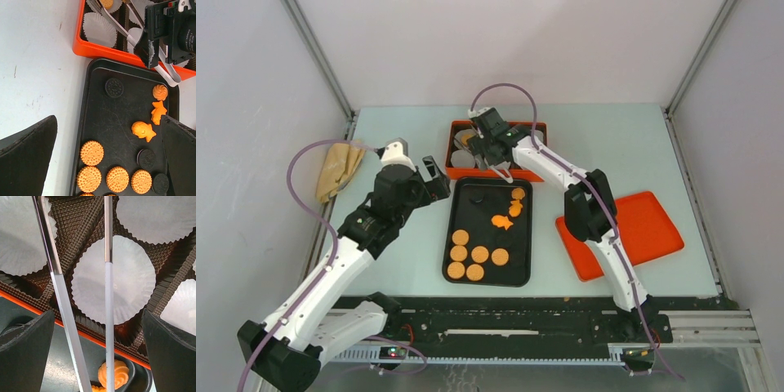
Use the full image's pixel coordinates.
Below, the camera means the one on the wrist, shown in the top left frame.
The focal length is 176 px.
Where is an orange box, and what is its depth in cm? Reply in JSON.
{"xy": [99, 51], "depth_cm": 35.9}
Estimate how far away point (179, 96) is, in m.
0.439
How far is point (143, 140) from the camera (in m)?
0.404
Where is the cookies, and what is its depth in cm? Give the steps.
Pixel: (91, 153)
Endpoints: (91, 140), (91, 165)
Size in the image = 165 - 140 = 25 px
Actual size: about 4.8 cm
Distance = focal length * actual size / size in the image = 176 * 4.8 / 25 = 33.8 cm
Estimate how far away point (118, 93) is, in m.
0.403
